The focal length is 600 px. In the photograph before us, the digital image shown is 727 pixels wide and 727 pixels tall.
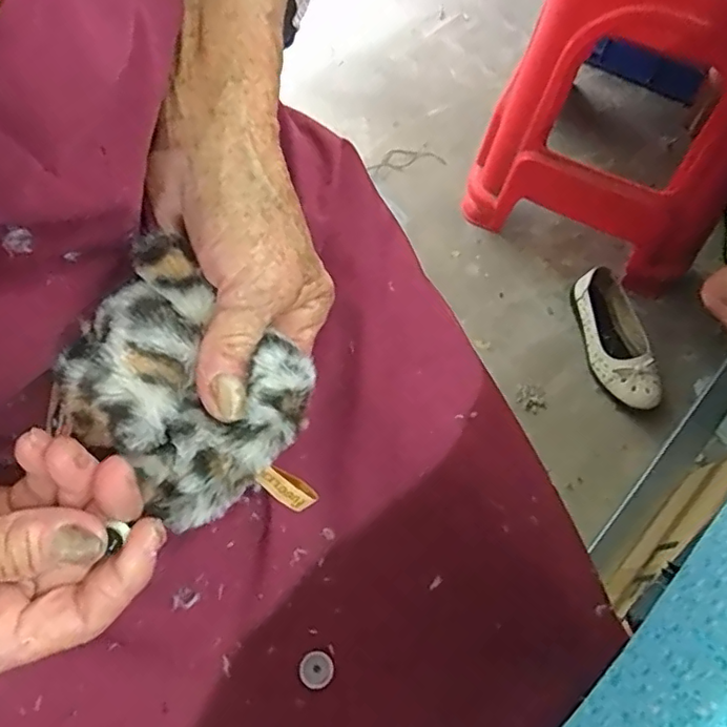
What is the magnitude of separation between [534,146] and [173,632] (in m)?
0.823

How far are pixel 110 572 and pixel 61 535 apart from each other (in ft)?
0.072

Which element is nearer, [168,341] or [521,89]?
[168,341]

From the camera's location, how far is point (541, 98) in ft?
2.674

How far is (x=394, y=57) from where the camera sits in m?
1.220

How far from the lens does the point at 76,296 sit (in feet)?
0.786

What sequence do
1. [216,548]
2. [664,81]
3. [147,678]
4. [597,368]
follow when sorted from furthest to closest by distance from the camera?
[664,81] > [597,368] > [216,548] > [147,678]

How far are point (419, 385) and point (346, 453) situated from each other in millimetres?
54

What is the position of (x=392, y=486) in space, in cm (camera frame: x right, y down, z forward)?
(1.5, 6.6, 31.8)

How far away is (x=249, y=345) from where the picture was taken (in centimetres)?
23.2

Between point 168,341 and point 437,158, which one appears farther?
point 437,158

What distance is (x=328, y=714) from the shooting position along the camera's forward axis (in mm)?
297

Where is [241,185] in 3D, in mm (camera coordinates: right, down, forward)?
(-45, -65, 220)

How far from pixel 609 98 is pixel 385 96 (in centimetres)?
44.5

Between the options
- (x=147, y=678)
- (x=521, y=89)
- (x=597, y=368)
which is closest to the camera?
(x=147, y=678)

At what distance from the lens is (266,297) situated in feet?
0.735

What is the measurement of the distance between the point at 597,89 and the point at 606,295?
0.490 metres

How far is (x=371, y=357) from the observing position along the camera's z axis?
0.316 meters

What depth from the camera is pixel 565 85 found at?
2.655 feet

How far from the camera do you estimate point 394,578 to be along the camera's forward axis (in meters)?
0.314

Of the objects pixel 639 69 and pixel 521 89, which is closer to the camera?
pixel 521 89

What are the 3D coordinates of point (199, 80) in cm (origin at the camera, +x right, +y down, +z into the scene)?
(-6.3, -10.8, 22.9)

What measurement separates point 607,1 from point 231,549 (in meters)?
0.732
